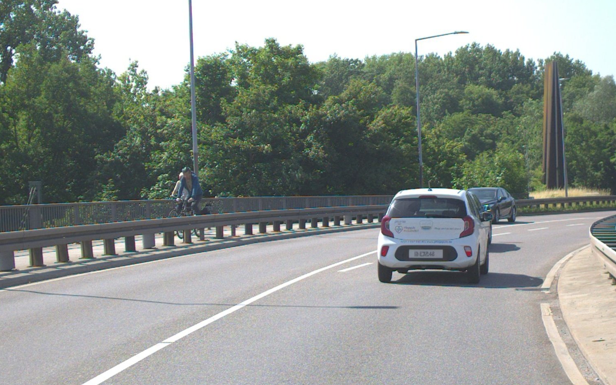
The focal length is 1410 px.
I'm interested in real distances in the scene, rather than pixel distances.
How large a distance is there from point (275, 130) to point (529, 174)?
20550mm

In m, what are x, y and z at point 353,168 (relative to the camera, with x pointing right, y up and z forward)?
(2.13, 1.11, 66.10)

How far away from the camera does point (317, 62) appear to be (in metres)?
70.6

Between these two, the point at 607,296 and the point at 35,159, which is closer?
the point at 607,296

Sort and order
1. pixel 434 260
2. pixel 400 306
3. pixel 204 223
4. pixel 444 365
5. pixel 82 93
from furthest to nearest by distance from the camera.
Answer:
pixel 82 93 → pixel 204 223 → pixel 434 260 → pixel 400 306 → pixel 444 365

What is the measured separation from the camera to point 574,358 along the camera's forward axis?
1235cm

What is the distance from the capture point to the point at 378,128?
2651 inches

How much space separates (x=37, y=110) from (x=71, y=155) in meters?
3.18

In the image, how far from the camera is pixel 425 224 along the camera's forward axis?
70.0 ft

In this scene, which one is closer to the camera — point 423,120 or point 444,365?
point 444,365

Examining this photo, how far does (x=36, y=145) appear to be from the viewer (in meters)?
75.8

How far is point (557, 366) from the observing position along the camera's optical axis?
11.8 metres

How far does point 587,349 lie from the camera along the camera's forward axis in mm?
12996

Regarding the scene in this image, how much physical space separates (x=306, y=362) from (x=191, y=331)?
259 centimetres

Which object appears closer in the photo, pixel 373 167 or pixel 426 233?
pixel 426 233

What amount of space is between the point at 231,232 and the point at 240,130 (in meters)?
29.4

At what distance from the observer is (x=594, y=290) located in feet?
61.8

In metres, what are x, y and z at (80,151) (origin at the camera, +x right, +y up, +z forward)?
(-12.54, 2.26, 77.53)

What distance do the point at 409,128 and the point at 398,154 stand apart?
240 cm

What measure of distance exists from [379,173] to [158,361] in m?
55.0

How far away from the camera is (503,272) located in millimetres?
24382

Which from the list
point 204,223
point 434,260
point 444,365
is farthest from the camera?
point 204,223

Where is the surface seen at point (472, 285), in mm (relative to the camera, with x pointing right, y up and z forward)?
(2490, -1400, 21285)
